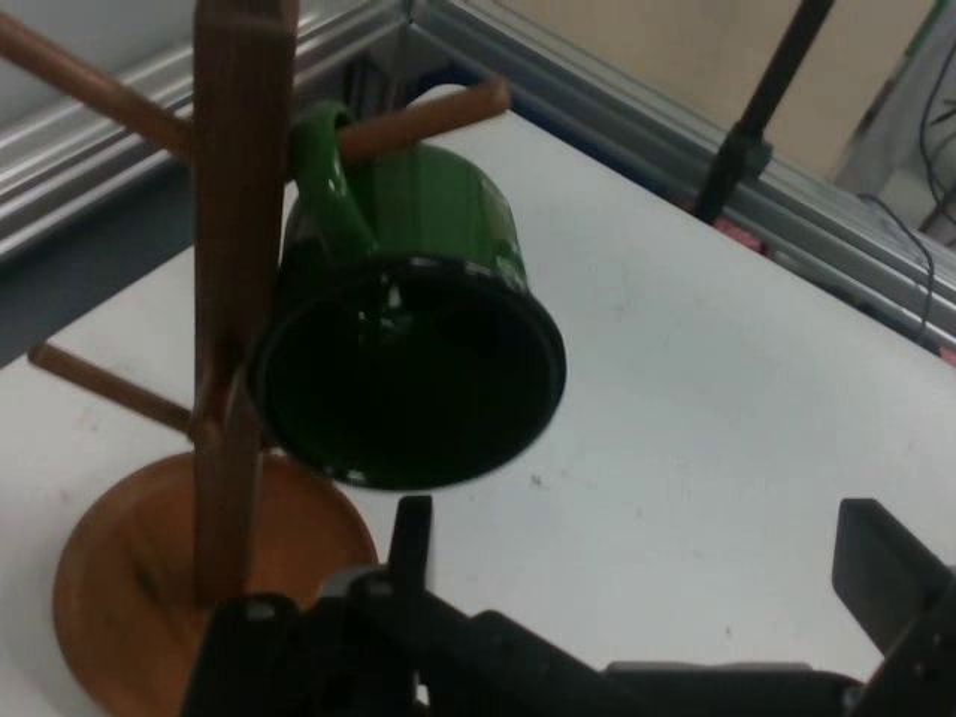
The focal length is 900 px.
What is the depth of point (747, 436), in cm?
59.7
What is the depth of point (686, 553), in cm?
52.4
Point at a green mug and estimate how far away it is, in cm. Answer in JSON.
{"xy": [410, 362], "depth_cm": 31.6}
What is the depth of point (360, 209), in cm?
25.1
